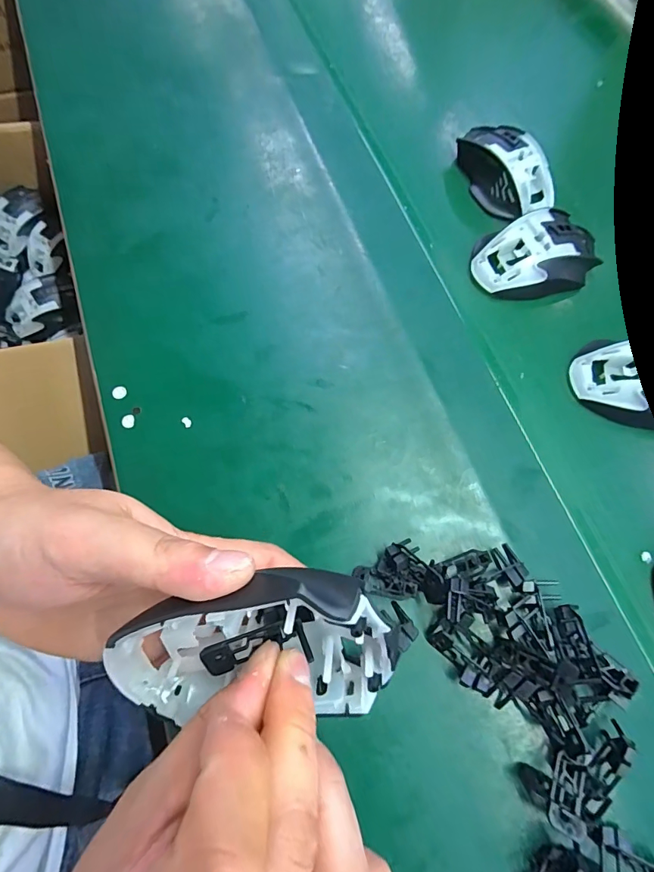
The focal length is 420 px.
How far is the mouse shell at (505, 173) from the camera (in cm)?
40.3
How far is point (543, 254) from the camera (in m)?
0.349
